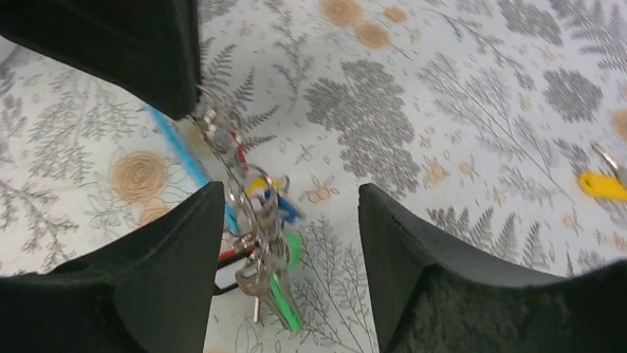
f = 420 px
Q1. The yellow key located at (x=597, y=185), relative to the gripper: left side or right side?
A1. Right

